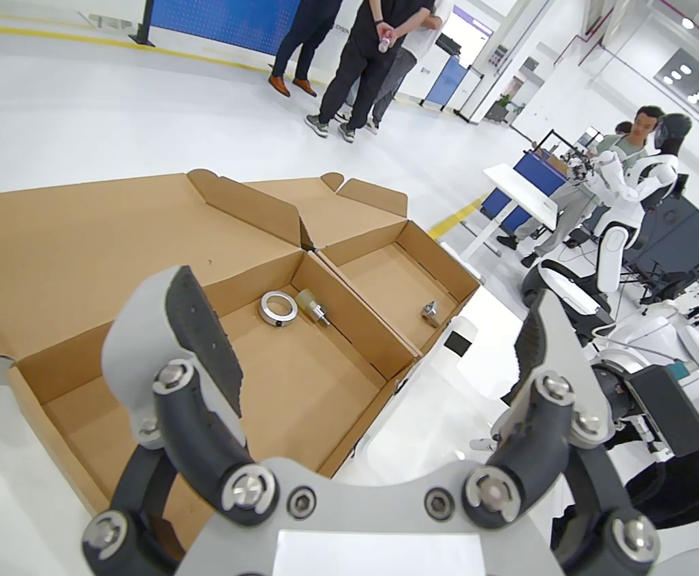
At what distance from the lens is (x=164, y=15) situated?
89.68 inches

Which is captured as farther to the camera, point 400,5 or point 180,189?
point 400,5

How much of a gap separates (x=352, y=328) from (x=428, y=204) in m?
2.596

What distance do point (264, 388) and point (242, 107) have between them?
98.56 inches

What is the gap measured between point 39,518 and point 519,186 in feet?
8.467

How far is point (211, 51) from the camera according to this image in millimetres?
2708

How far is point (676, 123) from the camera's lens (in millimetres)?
1705

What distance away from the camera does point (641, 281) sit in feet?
13.440

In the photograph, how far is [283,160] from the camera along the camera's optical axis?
6.874 feet

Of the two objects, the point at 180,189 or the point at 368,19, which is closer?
the point at 180,189

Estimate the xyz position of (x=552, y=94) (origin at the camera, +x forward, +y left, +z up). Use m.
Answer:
(5.505, -3.720, 3.552)

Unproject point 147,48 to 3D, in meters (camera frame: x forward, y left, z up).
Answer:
(2.249, 1.460, 1.718)

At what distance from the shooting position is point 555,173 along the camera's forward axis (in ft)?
9.228

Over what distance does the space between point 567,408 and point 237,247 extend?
407 millimetres

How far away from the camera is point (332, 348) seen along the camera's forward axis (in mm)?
447

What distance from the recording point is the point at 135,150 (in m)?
1.515

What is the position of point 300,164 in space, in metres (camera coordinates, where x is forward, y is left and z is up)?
(2.163, 0.325, 0.825)

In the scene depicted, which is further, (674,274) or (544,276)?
(674,274)

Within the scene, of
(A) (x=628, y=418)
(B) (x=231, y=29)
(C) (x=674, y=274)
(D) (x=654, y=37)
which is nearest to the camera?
(A) (x=628, y=418)

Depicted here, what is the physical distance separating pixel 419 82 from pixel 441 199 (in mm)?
2907

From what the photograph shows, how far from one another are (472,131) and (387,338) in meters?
6.433

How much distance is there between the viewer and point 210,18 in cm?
250.1

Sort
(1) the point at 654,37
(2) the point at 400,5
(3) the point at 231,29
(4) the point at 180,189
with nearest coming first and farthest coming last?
1. (4) the point at 180,189
2. (2) the point at 400,5
3. (3) the point at 231,29
4. (1) the point at 654,37
